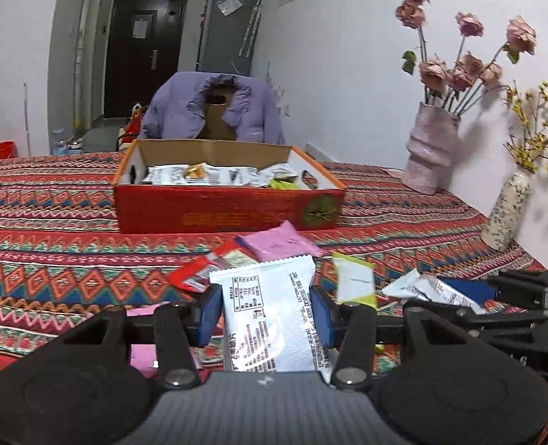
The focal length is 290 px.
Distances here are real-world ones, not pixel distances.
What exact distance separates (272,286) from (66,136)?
11.072 ft

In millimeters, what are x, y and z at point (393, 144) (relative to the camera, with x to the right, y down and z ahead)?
(448, -289, 1008)

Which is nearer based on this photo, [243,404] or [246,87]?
[243,404]

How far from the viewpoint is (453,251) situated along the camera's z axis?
455 mm

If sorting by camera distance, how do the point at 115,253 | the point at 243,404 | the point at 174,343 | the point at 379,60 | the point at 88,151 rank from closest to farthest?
the point at 243,404 < the point at 174,343 < the point at 115,253 < the point at 379,60 < the point at 88,151

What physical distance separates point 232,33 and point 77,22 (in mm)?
1757

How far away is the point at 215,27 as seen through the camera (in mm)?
2409

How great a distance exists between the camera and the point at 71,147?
88.97 inches

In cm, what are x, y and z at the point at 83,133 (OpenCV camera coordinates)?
(-248.0, -116.3, 311.3)

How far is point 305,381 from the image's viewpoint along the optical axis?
0.194 ft

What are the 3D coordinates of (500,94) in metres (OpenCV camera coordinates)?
(0.600, -0.334, 0.546)

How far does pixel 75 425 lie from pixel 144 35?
4.865 metres

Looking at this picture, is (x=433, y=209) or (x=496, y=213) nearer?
(x=496, y=213)

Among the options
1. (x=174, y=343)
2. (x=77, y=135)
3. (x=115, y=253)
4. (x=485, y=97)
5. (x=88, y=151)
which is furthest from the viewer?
(x=77, y=135)

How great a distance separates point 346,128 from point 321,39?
633 millimetres

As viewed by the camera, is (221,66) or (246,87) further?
(221,66)

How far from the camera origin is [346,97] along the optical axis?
1.279 metres

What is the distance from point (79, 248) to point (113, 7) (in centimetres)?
476.9

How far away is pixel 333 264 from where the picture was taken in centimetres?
34.7

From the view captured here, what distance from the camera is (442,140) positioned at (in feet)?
2.086

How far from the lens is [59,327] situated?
0.205 metres

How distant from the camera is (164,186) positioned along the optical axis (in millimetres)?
338

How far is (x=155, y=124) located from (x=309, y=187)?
0.947 metres
